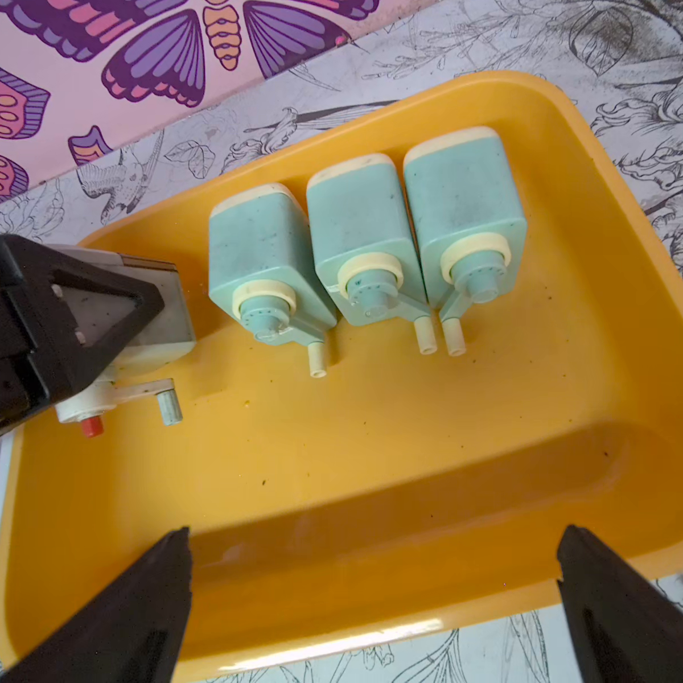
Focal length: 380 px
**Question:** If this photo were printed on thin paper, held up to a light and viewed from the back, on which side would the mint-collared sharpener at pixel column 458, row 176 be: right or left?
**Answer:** left

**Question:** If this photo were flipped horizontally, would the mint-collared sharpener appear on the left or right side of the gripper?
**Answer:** left

